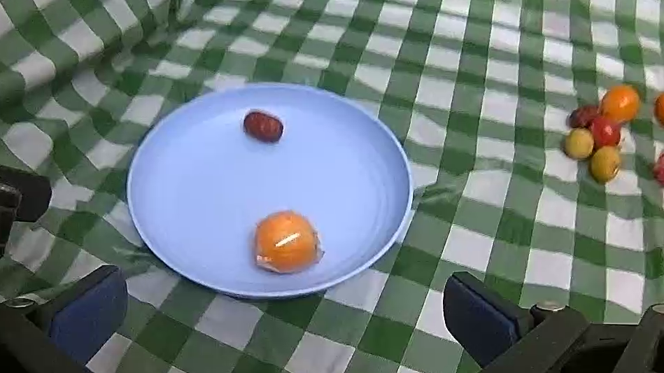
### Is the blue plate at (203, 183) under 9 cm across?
Nope.

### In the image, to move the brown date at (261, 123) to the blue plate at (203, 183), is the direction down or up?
Down.

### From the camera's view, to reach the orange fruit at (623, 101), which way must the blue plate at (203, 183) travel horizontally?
Right.

